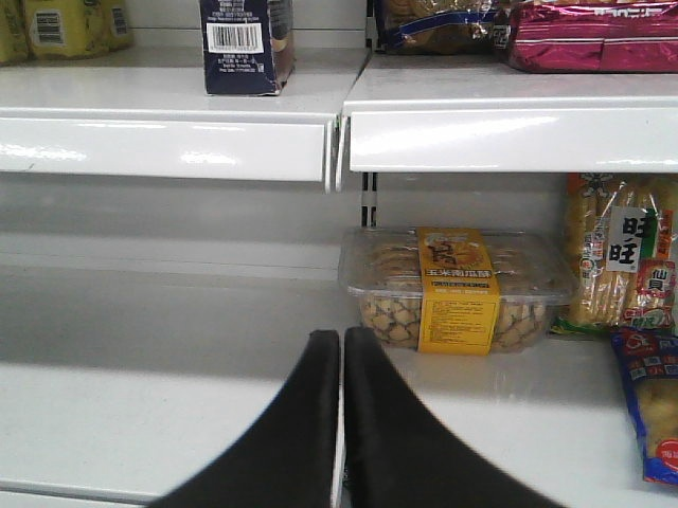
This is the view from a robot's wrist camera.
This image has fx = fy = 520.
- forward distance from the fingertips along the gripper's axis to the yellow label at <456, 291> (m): 0.360
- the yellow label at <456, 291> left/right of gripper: right
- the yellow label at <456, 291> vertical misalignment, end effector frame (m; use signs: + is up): -0.164
